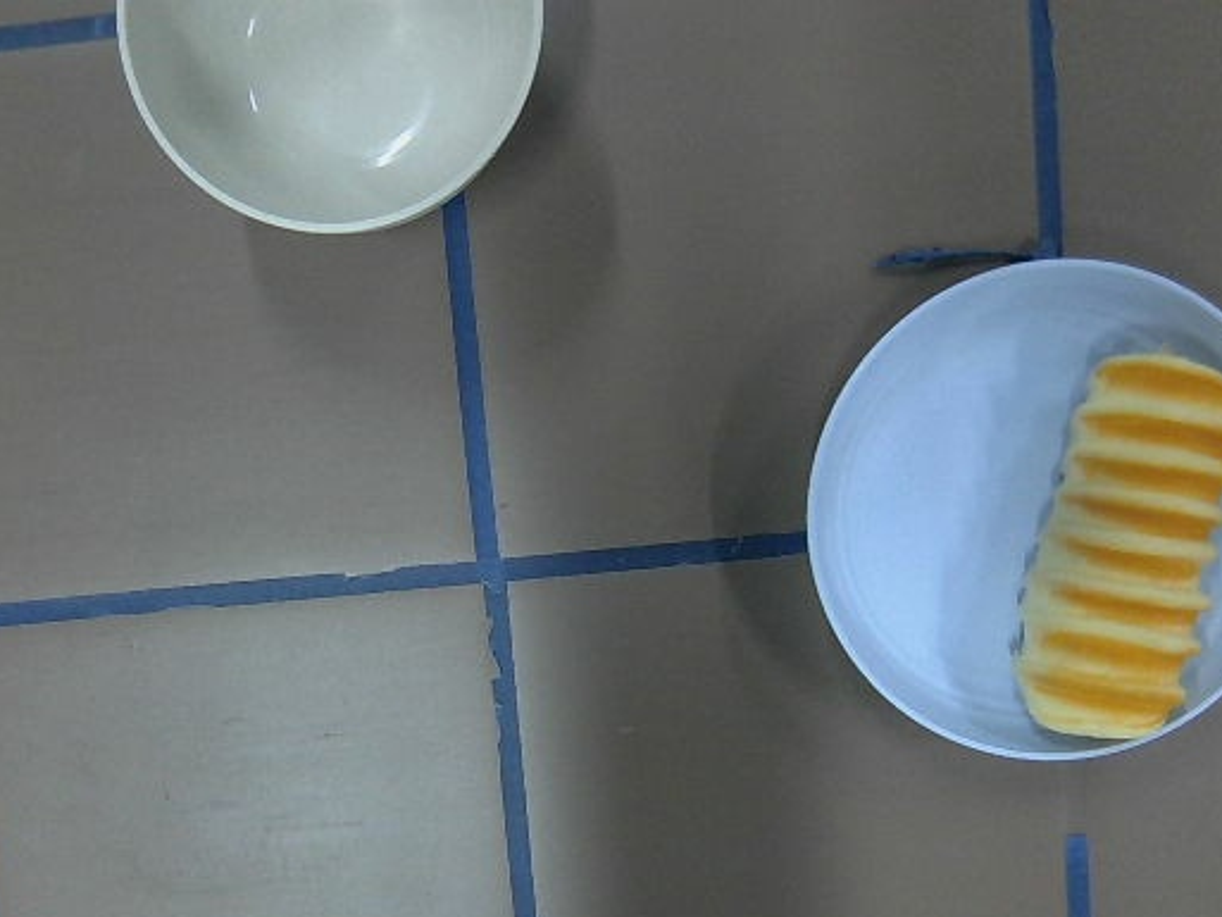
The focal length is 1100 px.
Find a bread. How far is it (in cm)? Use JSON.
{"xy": [1115, 601], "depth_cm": 43.5}
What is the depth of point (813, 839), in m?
0.483
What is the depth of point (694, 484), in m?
0.470
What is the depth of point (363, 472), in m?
0.473
